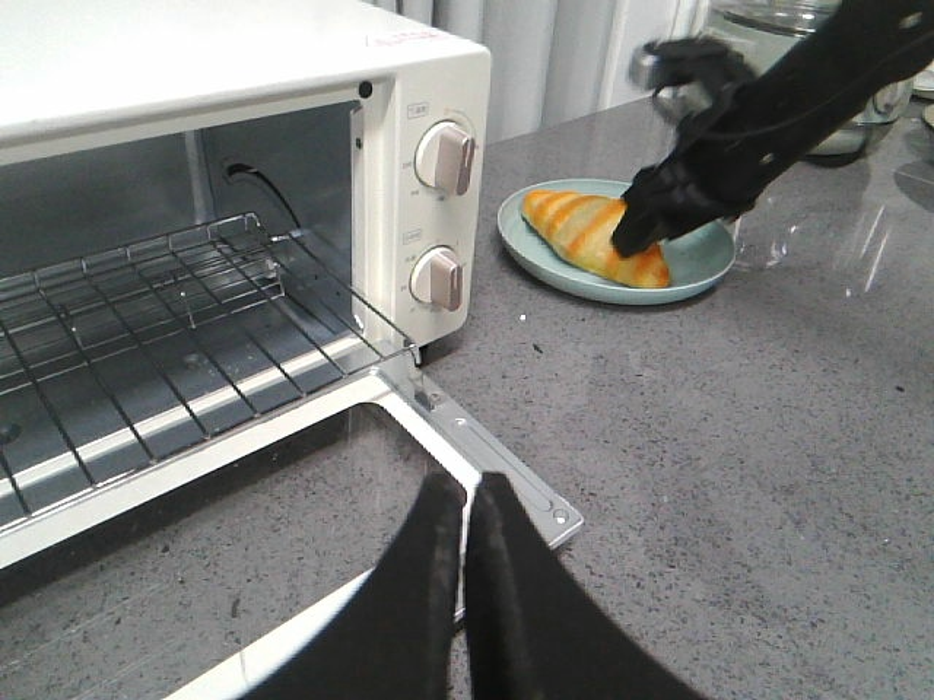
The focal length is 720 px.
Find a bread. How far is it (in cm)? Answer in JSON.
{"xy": [575, 222], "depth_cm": 58.9}
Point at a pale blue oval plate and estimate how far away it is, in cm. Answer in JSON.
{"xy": [698, 255], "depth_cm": 60.3}
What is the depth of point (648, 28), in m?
0.896
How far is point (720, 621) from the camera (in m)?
0.333
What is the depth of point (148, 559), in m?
0.344
